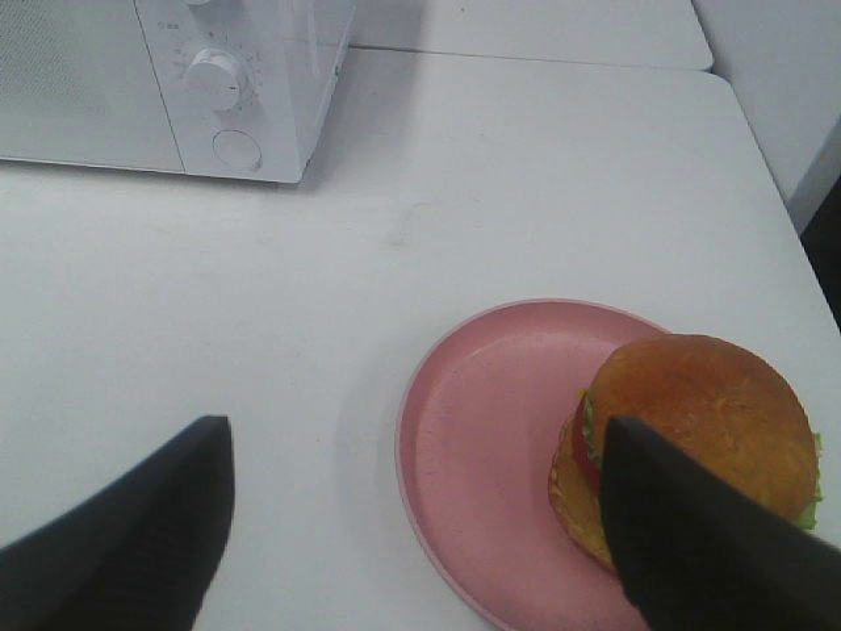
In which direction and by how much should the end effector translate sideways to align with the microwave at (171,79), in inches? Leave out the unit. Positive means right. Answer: -6.5
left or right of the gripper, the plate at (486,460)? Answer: right
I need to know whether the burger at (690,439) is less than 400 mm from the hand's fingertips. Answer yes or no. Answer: yes
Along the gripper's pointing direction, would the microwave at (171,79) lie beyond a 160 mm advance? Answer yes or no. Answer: yes
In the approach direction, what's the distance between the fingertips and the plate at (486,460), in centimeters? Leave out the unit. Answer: 21.4
